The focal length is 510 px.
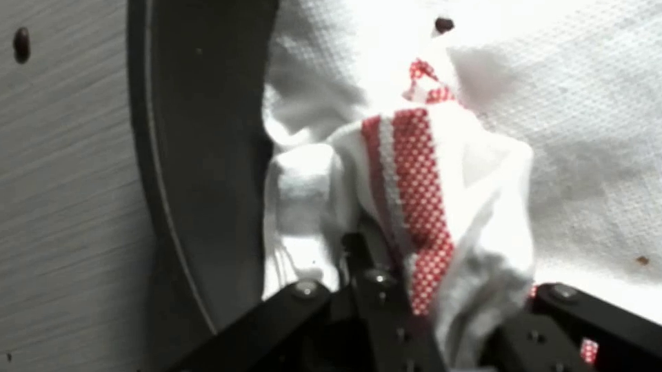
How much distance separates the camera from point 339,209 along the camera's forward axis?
147mm

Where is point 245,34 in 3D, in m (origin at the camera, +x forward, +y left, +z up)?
(0.160, 0.027, 0.048)

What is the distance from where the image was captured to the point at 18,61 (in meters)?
0.196

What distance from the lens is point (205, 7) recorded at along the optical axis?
0.144 metres

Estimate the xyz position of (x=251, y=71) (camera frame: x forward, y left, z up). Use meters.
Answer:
(0.165, 0.026, 0.037)

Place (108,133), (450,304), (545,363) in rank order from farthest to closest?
(108,133) → (450,304) → (545,363)

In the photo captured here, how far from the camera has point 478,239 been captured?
116mm

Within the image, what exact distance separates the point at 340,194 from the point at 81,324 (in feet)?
0.510

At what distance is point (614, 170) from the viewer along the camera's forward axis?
15.2 centimetres

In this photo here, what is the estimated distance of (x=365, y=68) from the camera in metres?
0.147

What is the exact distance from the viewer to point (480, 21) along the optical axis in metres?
0.151

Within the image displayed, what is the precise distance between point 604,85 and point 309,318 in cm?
10.4

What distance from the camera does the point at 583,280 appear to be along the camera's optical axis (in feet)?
0.526

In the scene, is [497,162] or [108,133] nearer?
[497,162]

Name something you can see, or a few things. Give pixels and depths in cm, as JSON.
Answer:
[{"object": "black pan", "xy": [203, 155], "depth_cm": 15.3}]

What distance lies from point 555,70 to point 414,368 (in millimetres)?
98

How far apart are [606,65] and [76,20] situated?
0.590ft

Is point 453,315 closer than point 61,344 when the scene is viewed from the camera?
Yes
